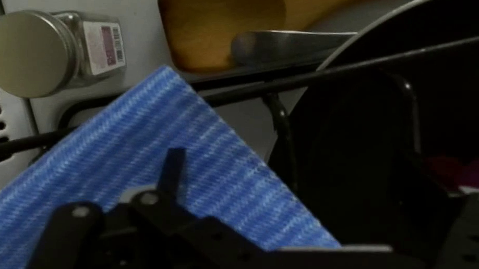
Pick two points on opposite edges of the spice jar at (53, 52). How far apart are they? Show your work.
Real size: about 3.8 cm
Edges: (48, 13), (58, 90)
Apparent size = sqrt((58 - 48)^2 + (90 - 13)^2) = 78 px
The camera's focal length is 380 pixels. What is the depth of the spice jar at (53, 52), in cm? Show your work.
Depth = focal length * real size / apparent size = 380 * 3.8 / 78 = 18.5 cm
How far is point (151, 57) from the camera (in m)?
0.286
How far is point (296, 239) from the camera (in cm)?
15.6
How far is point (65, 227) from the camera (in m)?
0.103
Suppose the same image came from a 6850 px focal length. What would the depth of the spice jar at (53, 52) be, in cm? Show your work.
Depth = focal length * real size / apparent size = 6850 * 3.8 / 78 = 333.7 cm
